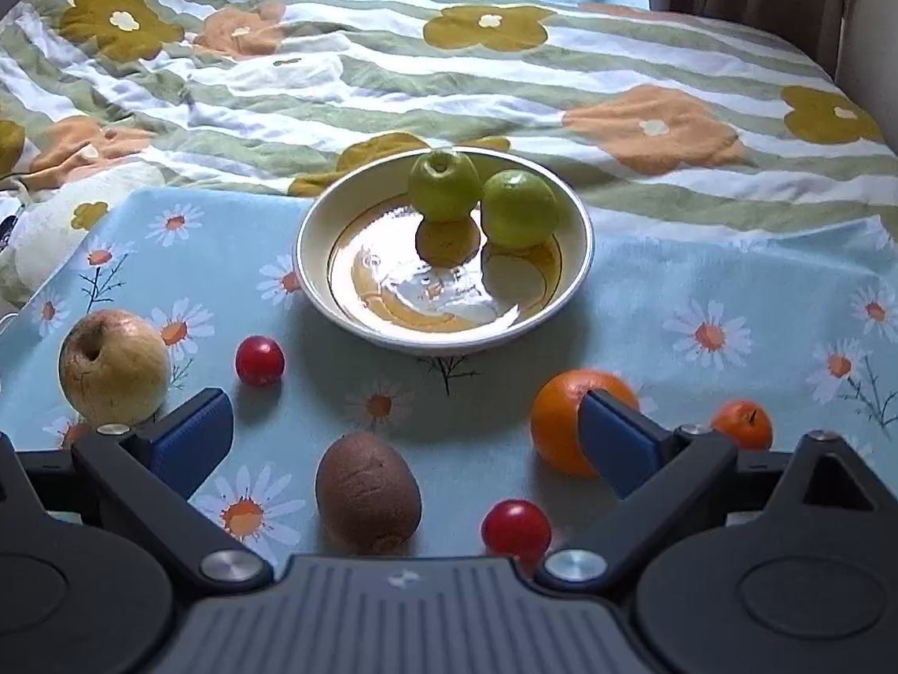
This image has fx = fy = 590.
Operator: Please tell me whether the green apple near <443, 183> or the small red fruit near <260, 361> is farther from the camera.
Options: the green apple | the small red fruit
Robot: the green apple
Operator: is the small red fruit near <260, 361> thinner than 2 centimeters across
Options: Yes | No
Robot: No
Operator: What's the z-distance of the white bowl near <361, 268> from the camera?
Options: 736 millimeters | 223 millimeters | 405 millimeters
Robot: 405 millimeters
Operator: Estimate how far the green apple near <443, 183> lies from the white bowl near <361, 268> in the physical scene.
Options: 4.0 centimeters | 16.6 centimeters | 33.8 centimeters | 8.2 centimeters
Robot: 8.2 centimeters
